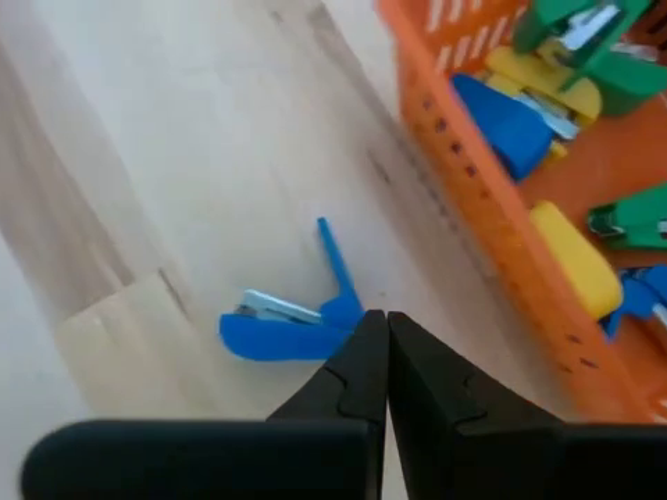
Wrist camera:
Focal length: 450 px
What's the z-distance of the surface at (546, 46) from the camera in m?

0.131

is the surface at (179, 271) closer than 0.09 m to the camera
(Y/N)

N

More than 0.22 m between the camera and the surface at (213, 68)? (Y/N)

N

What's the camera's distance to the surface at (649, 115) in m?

0.153

